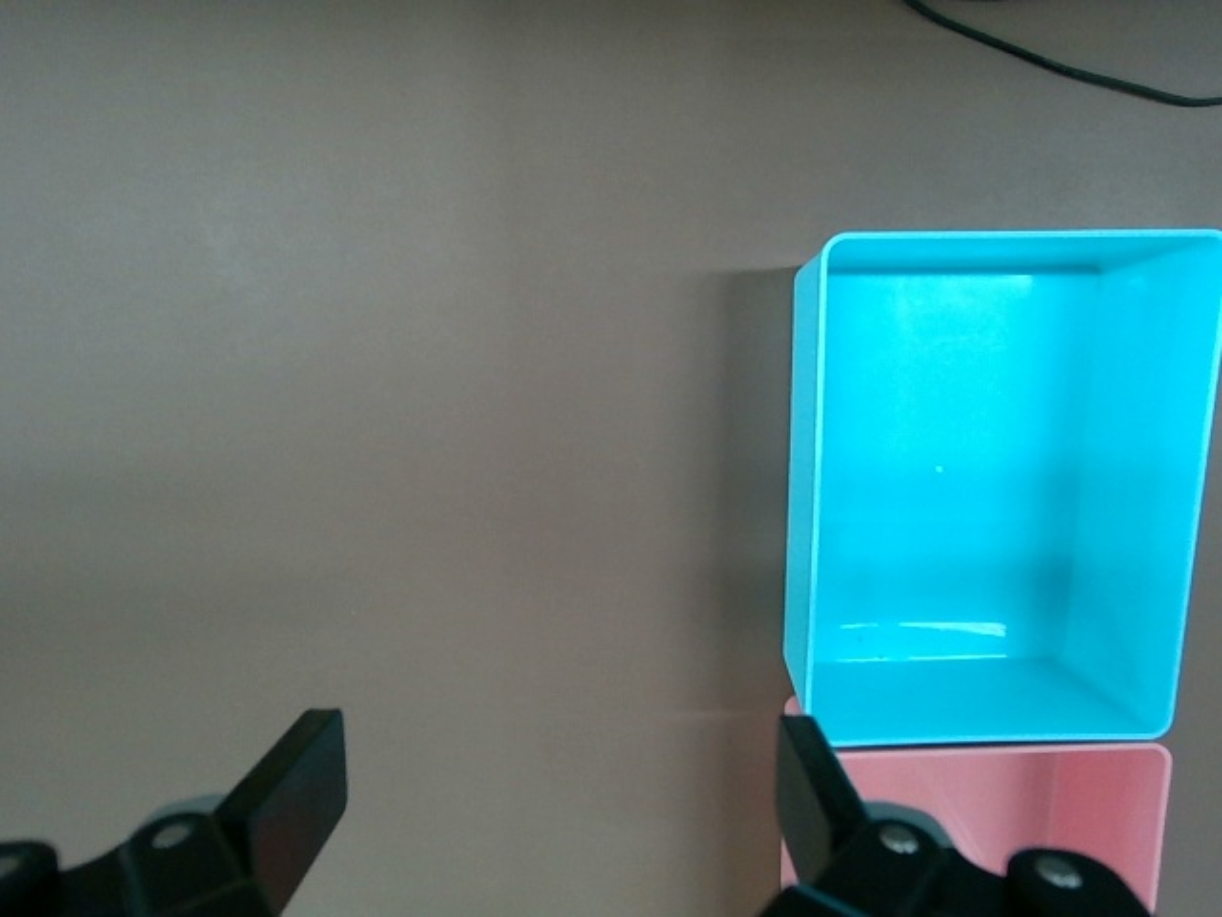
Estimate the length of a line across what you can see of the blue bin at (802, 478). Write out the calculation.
Actual span ≈ 31.8 cm
Edge pixels: (1002, 232), (1002, 744)
Span in pixels = 744 - 232 = 512 px
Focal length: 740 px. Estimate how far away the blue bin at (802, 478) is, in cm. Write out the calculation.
Distance = focal length × actual span / span in pixels = 740 × 31.8 / 512 = 46.0 cm
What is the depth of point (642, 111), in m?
0.49
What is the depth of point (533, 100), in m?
0.49
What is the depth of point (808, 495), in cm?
46.9
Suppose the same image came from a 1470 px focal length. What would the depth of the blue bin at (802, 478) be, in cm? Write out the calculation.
Distance = focal length × actual span / span in pixels = 1470 × 31.8 / 512 = 91.3 cm
